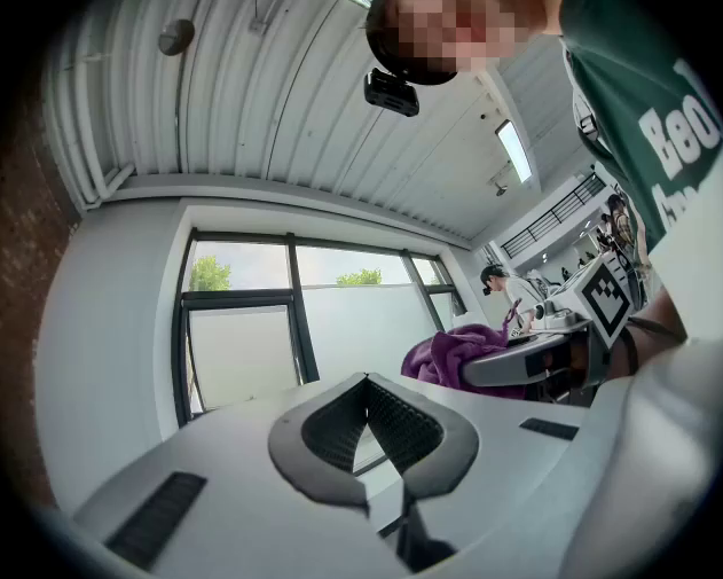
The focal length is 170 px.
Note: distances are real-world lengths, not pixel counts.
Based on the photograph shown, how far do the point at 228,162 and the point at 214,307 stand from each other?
3.950 feet

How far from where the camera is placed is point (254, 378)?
110.0cm

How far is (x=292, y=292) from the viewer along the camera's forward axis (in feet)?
4.44

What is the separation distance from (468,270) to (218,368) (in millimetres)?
3705

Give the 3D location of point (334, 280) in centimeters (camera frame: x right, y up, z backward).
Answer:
(-28.3, 9.5, -176.5)

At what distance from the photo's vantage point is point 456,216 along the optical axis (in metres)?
2.63

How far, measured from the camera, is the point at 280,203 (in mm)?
1404

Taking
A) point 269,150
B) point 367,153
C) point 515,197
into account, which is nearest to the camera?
point 269,150

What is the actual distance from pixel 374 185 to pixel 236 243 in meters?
1.55

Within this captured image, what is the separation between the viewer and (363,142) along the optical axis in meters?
1.30

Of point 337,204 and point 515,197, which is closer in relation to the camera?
point 337,204

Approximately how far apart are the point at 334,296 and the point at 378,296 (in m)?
0.55

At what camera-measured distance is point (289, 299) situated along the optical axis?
1.32 m

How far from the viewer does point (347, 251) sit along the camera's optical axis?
205.2 centimetres

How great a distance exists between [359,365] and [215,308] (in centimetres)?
124.1

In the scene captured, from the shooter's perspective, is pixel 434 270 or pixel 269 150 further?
pixel 434 270

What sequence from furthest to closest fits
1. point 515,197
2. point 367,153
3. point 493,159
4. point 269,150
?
point 515,197
point 493,159
point 367,153
point 269,150

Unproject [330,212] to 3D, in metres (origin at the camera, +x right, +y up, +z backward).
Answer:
(-0.321, 0.796, -1.692)

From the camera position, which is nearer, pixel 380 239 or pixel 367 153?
pixel 367 153

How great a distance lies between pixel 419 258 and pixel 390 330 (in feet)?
5.05

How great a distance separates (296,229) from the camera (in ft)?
5.34

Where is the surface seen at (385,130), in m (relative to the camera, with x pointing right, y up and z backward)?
(0.212, 1.429, -1.219)

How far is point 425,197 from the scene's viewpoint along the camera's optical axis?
2.11 meters
